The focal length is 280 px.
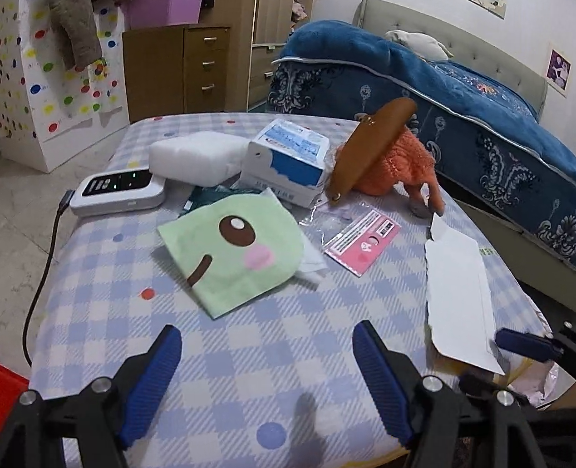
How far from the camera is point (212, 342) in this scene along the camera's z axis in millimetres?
149

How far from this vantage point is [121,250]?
0.188 metres

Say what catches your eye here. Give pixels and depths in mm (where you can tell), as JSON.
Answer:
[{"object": "cable", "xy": [57, 226]}, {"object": "green cartoon-face cloth", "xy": [236, 252], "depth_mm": 181}, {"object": "pink packet", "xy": [363, 241], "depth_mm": 237}, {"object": "carton", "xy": [456, 298], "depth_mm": 205}, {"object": "orange plush toy", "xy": [404, 166], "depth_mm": 266}, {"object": "blue-and-white tissue pack", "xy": [290, 161], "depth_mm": 221}]

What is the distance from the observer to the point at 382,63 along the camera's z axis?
1.664 feet

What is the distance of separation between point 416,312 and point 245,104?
1.691m

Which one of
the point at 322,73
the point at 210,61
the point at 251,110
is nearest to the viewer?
the point at 322,73

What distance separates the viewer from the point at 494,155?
52.2cm

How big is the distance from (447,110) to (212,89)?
1.321 metres

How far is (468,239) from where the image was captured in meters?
0.274

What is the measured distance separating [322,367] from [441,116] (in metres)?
0.611

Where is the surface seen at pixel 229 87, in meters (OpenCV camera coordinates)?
(-0.338, -0.910, 1.533)

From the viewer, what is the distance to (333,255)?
0.713ft

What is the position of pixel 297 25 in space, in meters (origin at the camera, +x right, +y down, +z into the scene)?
(0.125, -1.862, 1.978)

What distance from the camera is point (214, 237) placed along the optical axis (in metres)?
0.185

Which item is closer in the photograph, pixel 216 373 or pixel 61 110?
pixel 216 373

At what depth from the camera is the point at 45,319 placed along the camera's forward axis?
136 mm

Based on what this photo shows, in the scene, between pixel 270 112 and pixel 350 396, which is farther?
pixel 270 112

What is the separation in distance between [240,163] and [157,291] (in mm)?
143
